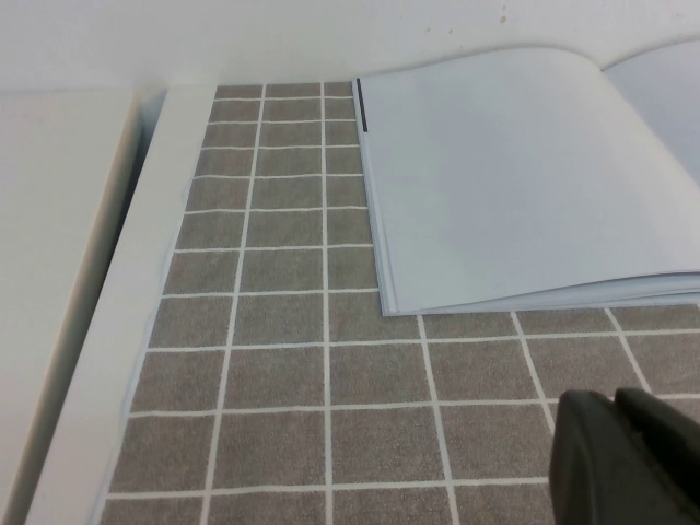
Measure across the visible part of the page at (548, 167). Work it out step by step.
Physical size ≈ 20.4 cm
Opposite edges: (370, 193), (667, 151)
Size in pixels = √((667 − 370)² + (193 − 151)²) = 300 px
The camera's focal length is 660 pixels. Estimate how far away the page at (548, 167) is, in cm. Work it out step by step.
Depth = focal length × physical size / size in pixels = 660 × 20.4 / 300 = 44.9 cm
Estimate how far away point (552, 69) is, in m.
0.532
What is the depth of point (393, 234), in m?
0.394
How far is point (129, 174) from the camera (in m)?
0.494
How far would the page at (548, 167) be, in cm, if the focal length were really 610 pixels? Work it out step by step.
Depth = focal length × physical size / size in pixels = 610 × 20.4 / 300 = 41.5 cm
